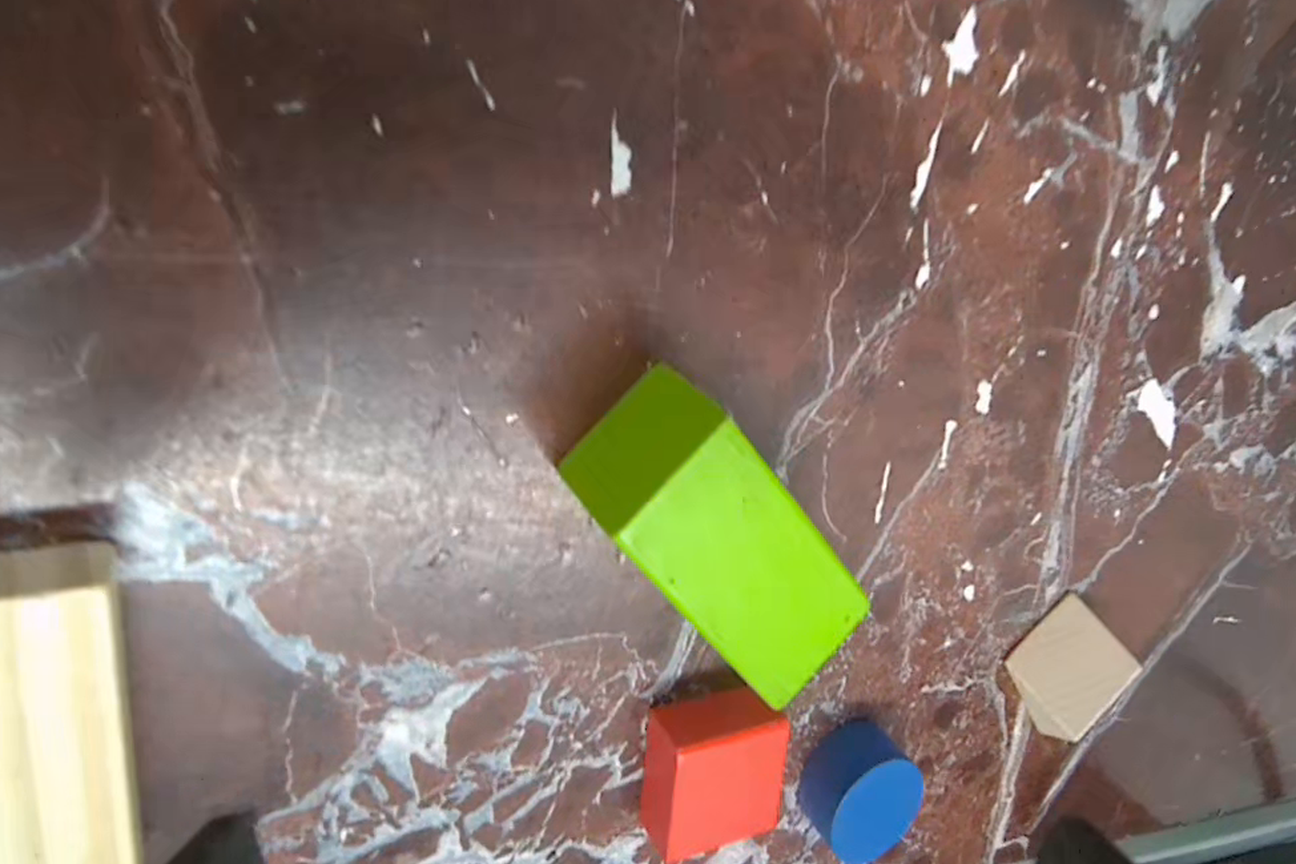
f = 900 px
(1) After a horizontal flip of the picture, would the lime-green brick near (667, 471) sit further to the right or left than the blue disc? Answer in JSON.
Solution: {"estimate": "right"}
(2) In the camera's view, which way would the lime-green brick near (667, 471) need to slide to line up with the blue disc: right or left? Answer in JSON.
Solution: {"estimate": "right"}
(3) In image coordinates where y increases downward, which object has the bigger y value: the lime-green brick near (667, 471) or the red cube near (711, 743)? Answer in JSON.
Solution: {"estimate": "the red cube"}
